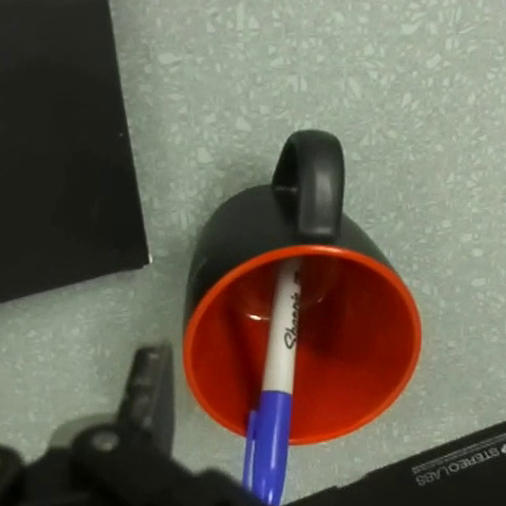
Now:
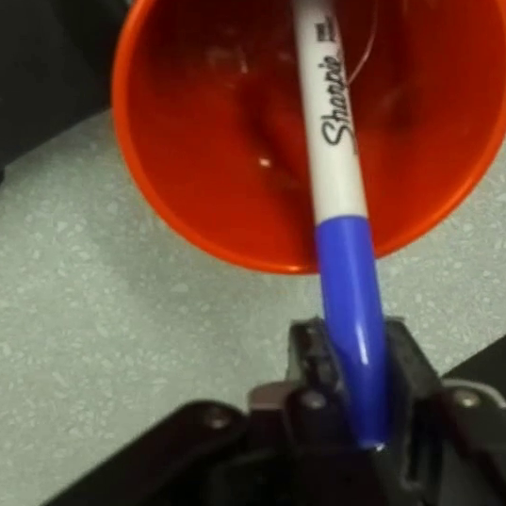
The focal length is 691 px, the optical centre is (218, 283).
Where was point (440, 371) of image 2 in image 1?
[273, 505]
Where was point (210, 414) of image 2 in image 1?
on the gripper
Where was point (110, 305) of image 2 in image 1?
[46, 399]
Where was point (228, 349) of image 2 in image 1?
hidden
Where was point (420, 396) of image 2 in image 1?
on the gripper
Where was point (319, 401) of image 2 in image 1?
on the gripper
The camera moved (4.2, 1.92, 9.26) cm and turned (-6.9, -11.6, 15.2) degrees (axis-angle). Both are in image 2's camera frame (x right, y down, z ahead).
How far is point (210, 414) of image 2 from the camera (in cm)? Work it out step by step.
In image 1: it moves with the camera, so can't triangulate
Estimated depth ≈ 12.0 cm
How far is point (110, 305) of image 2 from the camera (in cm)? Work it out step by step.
In image 1: (46, 399)
Lens distortion: small
Without the rotation = (46, 399) rotated by (6.9, 11.6, -15.2) degrees = (213, 335)
Shift in x = 213 − 110 = 103 px
Pixels from centre = 213 − 218 = -5 px
Depth = (focal length × move right − pixels from centre × move ahead) / shift = (691 × 4.2 − (-5) × 9.26) / 103 = (2902.2 − (-46.3)) / 103 = 2948.5 / 103 = 28.6 cm
